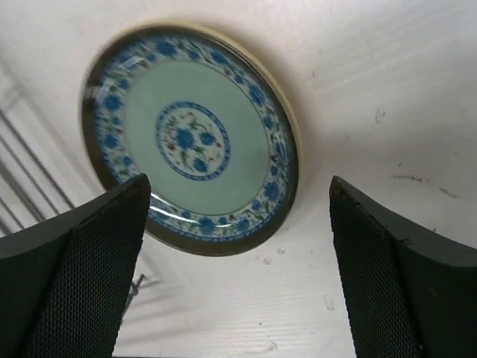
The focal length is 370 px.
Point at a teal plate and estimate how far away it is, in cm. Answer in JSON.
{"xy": [183, 110], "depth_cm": 22.6}
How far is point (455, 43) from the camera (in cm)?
16.7
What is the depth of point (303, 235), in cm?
24.3
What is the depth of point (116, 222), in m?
0.11
